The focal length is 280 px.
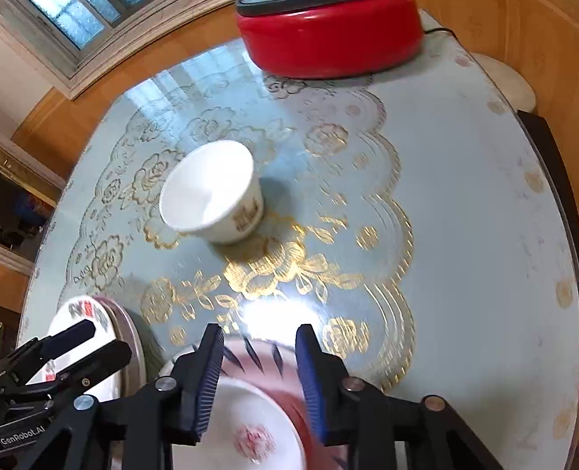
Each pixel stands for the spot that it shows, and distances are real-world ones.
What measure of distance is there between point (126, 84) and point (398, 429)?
1.79 m

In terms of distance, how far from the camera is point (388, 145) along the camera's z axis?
28.8 cm

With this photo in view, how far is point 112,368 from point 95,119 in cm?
201.3

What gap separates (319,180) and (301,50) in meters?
0.20

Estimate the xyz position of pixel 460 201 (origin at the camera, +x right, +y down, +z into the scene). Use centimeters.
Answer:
(17.0, -3.6, 23.5)

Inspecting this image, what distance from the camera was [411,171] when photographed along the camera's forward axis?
0.27 m

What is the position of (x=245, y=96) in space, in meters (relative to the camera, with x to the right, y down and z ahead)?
(-0.068, -0.234, 0.420)

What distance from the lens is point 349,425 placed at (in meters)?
0.06

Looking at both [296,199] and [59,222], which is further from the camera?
[59,222]

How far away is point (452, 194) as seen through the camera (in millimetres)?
240

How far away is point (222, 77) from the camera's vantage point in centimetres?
48.7

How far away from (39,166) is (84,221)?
2.44 meters

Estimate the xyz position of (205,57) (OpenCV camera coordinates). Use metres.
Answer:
(-0.201, -0.464, 0.583)

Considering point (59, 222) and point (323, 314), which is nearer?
point (323, 314)

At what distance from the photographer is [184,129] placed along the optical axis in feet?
1.43

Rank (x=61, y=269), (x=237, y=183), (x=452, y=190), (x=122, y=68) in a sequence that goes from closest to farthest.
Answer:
(x=452, y=190), (x=237, y=183), (x=61, y=269), (x=122, y=68)

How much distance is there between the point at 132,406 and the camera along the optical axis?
0.06 m

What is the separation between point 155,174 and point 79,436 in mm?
425

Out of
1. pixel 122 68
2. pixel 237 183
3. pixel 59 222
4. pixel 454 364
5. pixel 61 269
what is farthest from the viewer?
pixel 122 68

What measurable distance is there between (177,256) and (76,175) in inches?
20.18

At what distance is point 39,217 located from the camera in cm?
220.5

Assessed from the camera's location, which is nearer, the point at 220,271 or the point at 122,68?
the point at 220,271

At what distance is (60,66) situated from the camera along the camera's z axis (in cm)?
102.3
